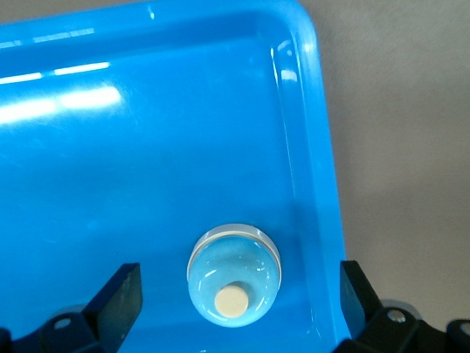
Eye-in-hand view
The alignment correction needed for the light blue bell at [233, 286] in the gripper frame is 0.2 in to the left and 1.1 in down.
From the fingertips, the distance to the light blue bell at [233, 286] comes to 1.8 in.
